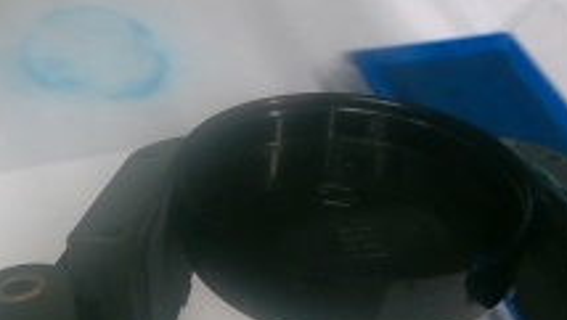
[INFO] distance from camera to point [361, 35]: 24.9 cm
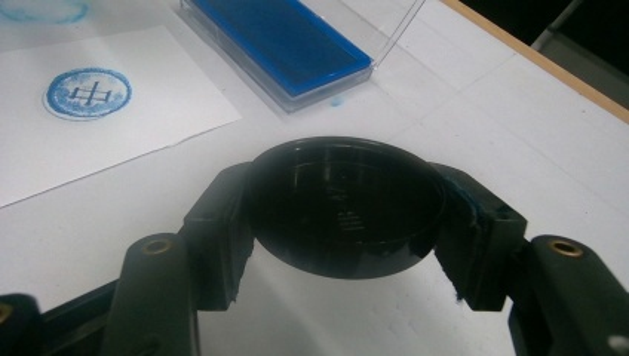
[INFO] distance from camera to point [514, 57]: 35.6 cm
